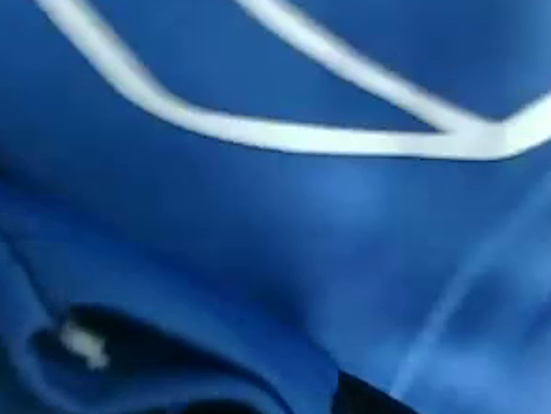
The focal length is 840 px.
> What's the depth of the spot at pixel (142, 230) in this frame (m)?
about 0.127 metres
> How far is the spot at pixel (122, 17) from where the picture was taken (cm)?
about 11.7 centimetres
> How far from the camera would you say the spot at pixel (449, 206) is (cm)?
about 12.0 centimetres
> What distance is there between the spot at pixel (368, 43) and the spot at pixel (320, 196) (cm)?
about 2.2 centimetres
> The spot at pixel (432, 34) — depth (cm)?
about 11.2 centimetres
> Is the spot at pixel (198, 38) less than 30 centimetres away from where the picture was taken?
yes
